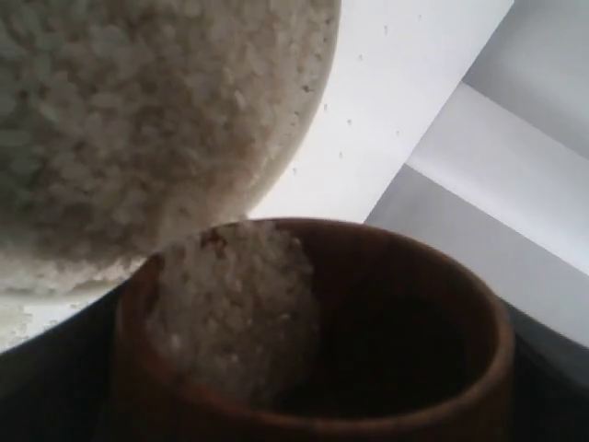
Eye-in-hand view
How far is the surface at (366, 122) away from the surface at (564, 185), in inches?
6.4 inches
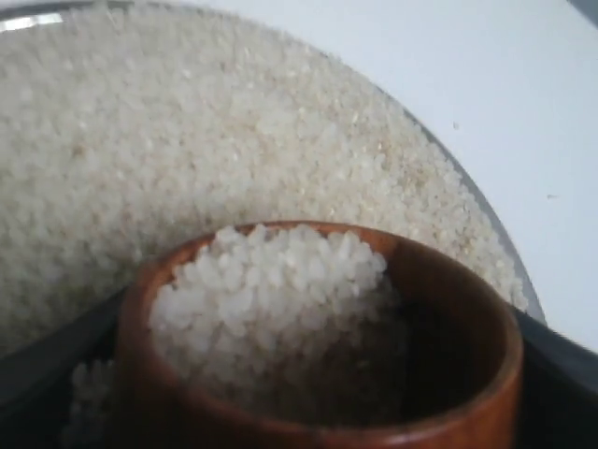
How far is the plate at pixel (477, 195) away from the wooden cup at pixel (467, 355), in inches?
5.5 inches
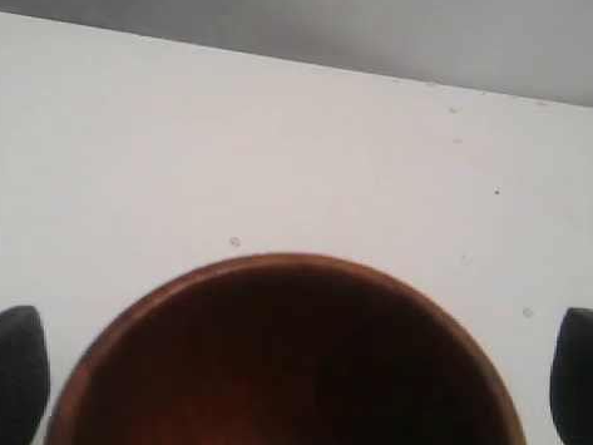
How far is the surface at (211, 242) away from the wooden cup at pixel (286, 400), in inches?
4.1 inches
